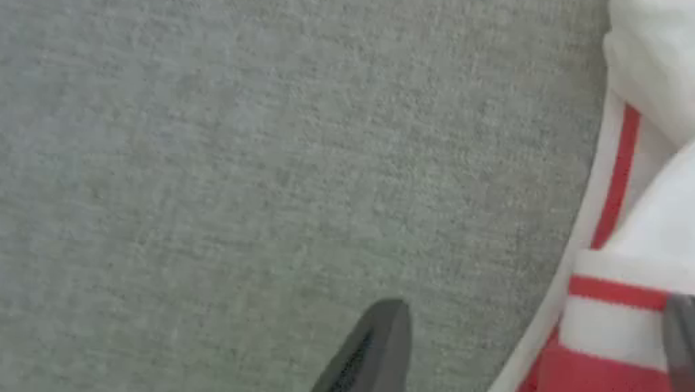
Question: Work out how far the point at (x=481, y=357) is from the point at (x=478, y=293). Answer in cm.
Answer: Estimated: 1.3 cm.

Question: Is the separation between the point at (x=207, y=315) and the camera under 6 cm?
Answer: nope

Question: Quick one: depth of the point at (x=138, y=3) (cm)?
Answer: It's roughly 15.5 cm from the lens.

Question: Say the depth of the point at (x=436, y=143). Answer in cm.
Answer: Estimated at 13.9 cm.

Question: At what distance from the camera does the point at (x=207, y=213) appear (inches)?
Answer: Close to 5.5 in.

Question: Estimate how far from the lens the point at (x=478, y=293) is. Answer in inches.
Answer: Maybe 5.0 in.

